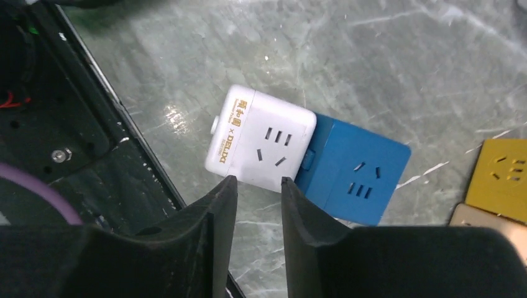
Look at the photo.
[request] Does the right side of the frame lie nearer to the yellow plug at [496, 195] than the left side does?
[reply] yes
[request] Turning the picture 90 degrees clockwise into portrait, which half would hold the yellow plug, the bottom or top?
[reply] bottom
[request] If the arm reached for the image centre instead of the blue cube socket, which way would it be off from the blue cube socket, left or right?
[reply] left
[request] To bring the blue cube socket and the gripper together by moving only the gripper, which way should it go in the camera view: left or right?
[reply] right
